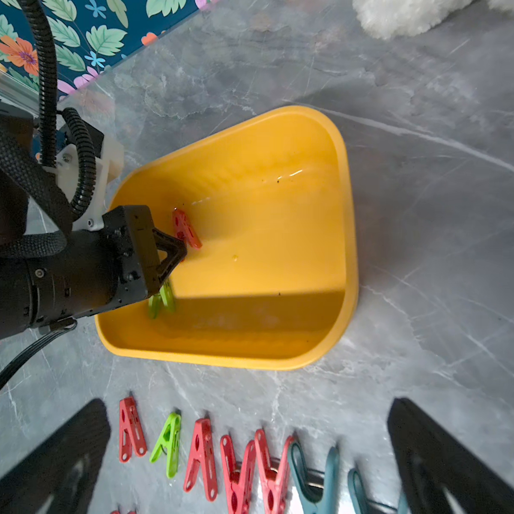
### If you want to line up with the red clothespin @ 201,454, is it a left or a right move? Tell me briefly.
Confirmed: left.

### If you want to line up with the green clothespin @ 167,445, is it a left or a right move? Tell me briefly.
Confirmed: left.

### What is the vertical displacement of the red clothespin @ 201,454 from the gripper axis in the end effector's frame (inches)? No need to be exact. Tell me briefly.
Target offset 7 inches down.

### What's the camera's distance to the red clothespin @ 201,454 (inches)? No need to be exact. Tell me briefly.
10 inches, roughly.

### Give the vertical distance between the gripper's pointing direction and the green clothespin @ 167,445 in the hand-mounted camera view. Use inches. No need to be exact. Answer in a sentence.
Nudge it 7 inches down.

